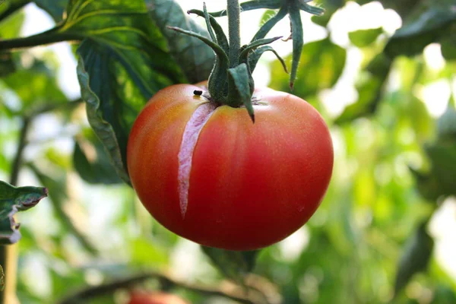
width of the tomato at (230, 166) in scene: 80 millimeters
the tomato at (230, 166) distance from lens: 326 millimeters
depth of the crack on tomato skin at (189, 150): 331 millimeters
